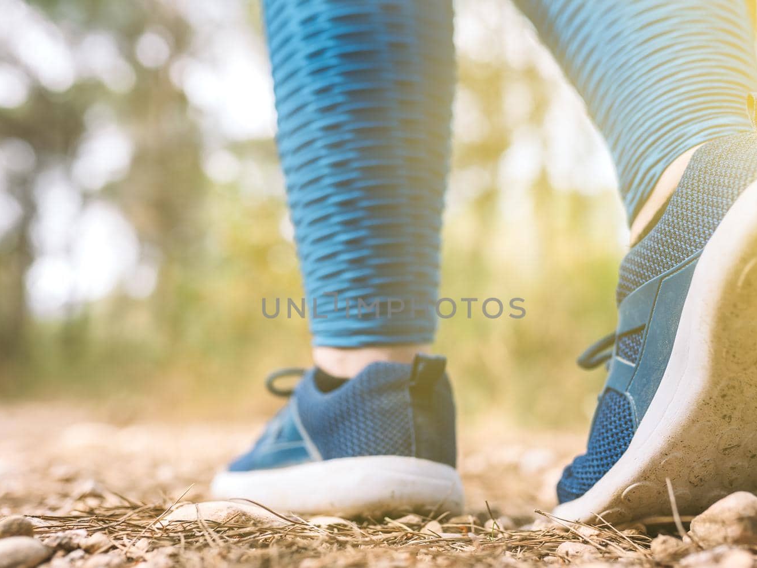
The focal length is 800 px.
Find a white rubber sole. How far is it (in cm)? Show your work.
Pixel: (350, 487)
Endpoints: (211, 487), (461, 487)
Span in the image = 461 - 211 = 250 px
True span ≈ 14.7 cm
Depth = focal length · true span / span in the image = 800 · 14.7 / 250 = 47.0 cm
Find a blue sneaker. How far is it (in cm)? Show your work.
Pixel: (356, 446)
Endpoints: (213, 481), (453, 424)
Span in the image = √((453 - 213)² + (481 - 424)²) = 247 px
True span ≈ 14.8 cm
Depth = focal length · true span / span in the image = 800 · 14.8 / 247 = 47.9 cm
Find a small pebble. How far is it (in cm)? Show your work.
Pixel: (223, 514)
Endpoints: (161, 519), (288, 522)
Span in the image = √((288 - 161)² + (522 - 519)²) = 127 px
True span ≈ 6.6 cm
Depth = focal length · true span / span in the image = 800 · 6.6 / 127 = 41.6 cm
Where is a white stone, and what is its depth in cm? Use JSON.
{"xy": [740, 522], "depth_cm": 35.0}
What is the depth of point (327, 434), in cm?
49.8
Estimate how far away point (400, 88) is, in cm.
47.8
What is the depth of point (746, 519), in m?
0.351
